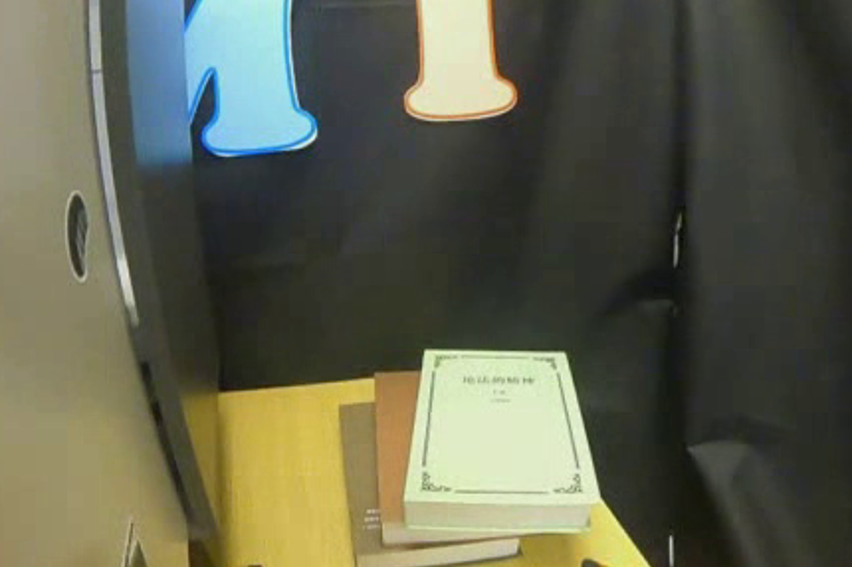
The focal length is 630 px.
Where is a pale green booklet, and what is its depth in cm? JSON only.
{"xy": [500, 453], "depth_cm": 55.6}
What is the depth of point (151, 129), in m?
0.36
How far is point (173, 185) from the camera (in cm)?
45.5
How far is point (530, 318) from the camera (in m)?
0.97
